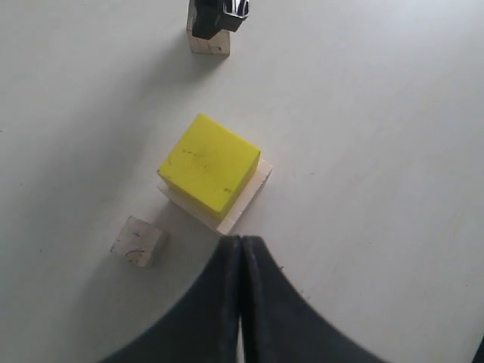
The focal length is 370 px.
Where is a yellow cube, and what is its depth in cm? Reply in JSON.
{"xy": [210, 165], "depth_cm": 28.7}
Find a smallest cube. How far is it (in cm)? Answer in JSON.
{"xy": [138, 242], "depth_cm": 37.0}
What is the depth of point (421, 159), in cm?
44.0
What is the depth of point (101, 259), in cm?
40.3
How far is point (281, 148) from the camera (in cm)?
43.9
